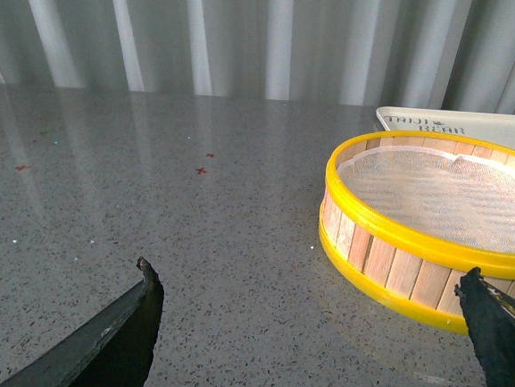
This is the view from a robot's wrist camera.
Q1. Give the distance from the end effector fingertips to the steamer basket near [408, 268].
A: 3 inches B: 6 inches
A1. B

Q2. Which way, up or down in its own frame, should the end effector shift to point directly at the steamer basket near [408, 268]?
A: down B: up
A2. A

